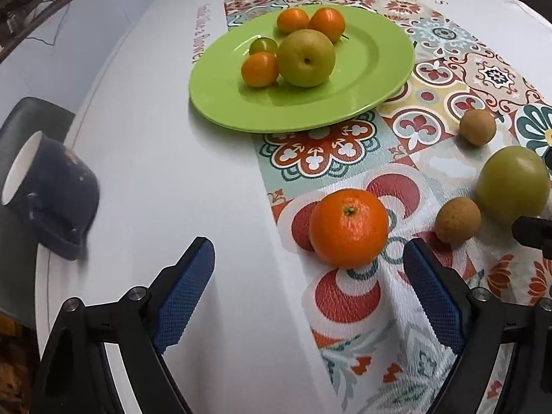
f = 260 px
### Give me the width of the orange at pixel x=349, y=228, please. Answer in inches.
1.6 in wide.

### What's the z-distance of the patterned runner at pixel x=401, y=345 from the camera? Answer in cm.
Close to 10.9 cm.

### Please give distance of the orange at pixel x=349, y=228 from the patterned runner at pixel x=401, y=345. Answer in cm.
About 7.2 cm apart.

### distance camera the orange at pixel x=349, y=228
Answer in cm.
About 11.7 cm.

